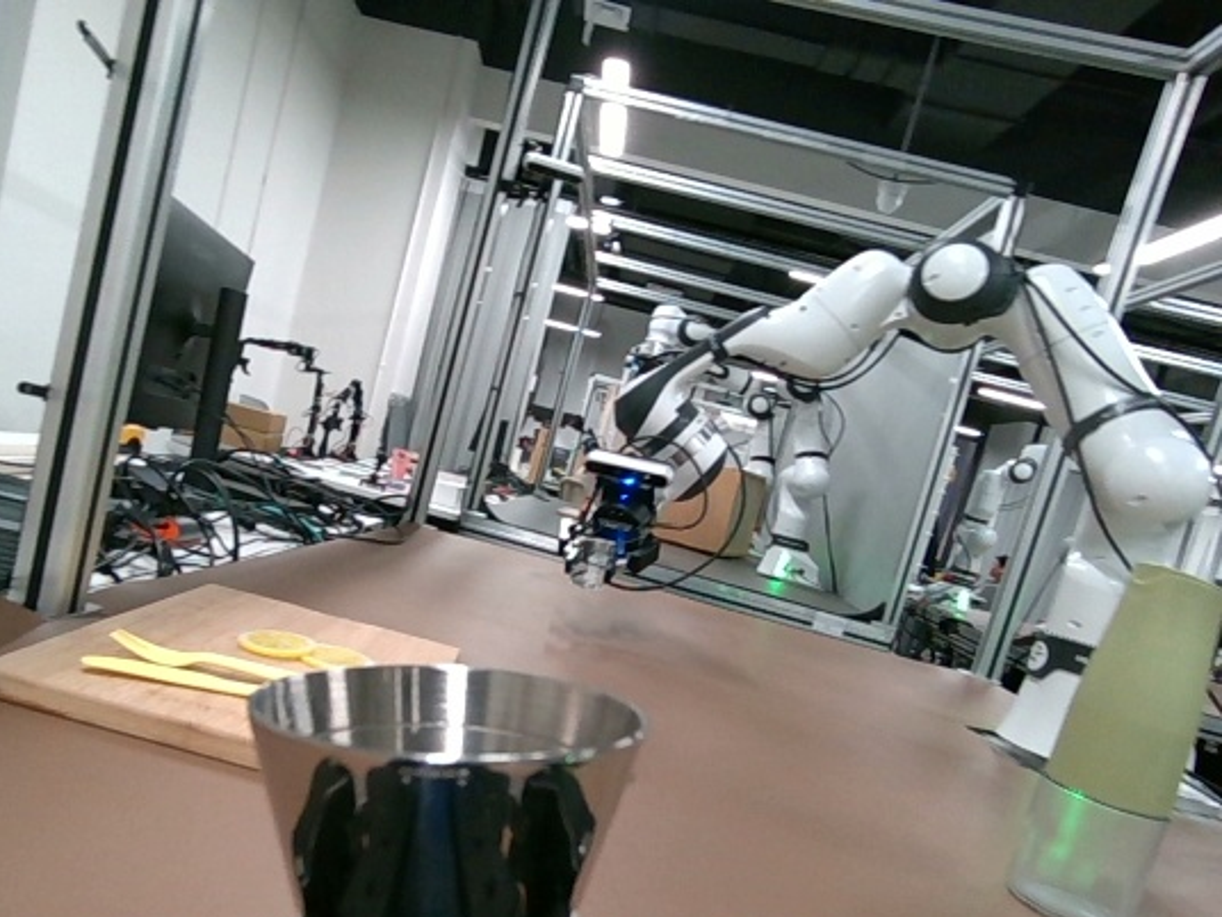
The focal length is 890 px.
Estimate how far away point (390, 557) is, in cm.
131.2
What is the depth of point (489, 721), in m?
0.156
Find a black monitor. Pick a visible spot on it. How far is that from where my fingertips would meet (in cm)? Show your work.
Where the fingertips would meet: at (445, 891), depth ≈ 16.4 cm
Black monitor: at (197, 313), depth ≈ 134.6 cm
Ahead = object depth - fingertip depth = 134.6 - 16.4 = 118.2 cm
Right of the fingertips ≈ -45.5 cm
Down from the fingertips ≈ -43.5 cm
Distance = sqrt(ahead^2 + right^2 + down^2) = sqrt(118.2^2 + (-45.5)^2 + (-43.5)^2) = 133.9 cm
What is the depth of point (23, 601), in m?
0.612
